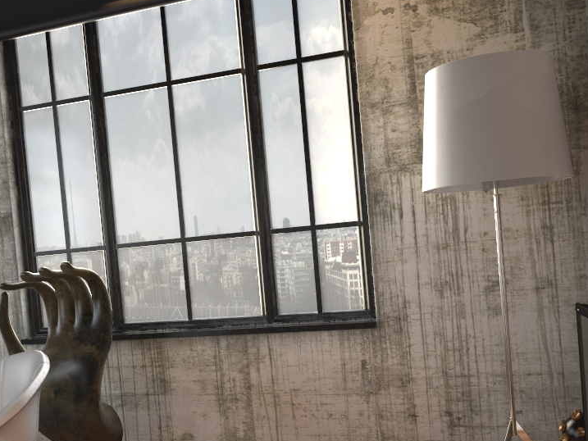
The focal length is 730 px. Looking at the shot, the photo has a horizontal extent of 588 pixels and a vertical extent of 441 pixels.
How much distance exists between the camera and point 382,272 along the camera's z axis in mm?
4349

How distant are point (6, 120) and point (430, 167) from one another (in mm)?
3146

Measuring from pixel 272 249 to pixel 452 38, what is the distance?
1.62 meters

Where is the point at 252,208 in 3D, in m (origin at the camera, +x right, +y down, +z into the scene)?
(-0.27, -0.08, 4.68)

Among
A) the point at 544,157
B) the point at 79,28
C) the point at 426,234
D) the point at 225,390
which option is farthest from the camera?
the point at 79,28

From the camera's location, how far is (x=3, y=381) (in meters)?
3.73

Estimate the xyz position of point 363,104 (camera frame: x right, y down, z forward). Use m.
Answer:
(0.41, -0.68, 4.39)

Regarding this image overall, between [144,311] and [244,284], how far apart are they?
0.75 meters

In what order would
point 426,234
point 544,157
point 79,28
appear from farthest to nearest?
point 79,28 > point 426,234 > point 544,157

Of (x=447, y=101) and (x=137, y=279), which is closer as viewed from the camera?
(x=447, y=101)

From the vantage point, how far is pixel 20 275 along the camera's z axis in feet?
13.9

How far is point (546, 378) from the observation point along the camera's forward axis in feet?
13.4

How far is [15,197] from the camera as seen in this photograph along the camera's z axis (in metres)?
5.10

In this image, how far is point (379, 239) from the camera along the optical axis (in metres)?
4.36

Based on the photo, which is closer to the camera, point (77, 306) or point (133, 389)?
point (77, 306)

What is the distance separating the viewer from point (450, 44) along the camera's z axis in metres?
4.27

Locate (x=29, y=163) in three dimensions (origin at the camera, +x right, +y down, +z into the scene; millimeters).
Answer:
(-1893, -410, 5131)

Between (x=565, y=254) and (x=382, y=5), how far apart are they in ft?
5.76

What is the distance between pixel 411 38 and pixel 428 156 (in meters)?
1.07

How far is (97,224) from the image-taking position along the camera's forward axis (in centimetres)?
498

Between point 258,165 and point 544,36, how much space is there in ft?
5.82

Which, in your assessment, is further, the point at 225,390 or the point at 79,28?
the point at 79,28

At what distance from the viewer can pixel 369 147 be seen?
4.38 meters
